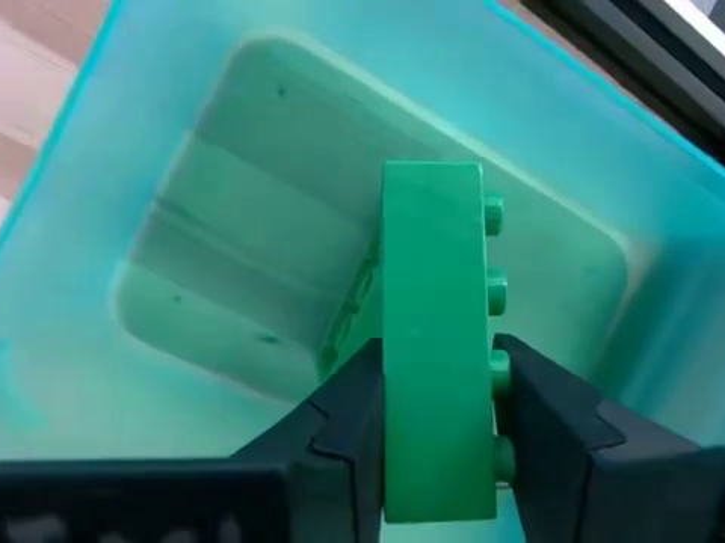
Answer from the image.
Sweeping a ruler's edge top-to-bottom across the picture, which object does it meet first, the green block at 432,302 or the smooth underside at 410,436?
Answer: the green block
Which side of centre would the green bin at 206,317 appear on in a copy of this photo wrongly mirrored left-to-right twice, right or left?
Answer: left
